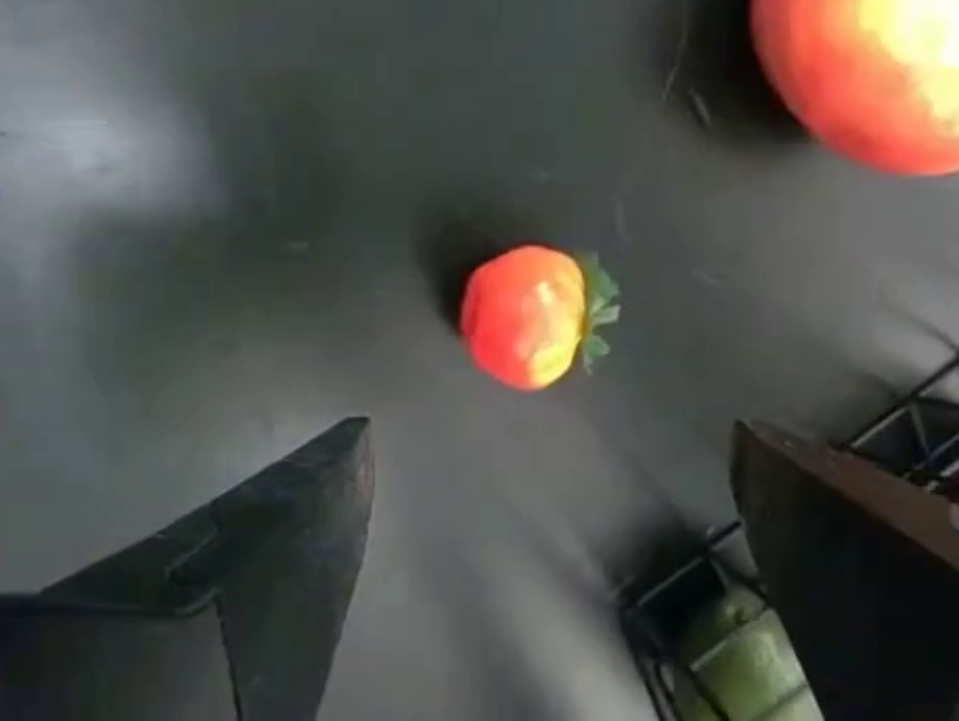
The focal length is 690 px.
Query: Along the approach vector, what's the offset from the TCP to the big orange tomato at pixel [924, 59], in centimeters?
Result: about 5.3cm
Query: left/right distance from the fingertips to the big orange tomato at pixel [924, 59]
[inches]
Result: 2.9in right
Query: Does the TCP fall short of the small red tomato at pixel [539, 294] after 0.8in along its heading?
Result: yes
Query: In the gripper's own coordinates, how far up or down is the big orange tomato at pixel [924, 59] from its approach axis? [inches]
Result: 2.4in up
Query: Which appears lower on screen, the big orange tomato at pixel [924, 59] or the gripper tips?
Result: the gripper tips
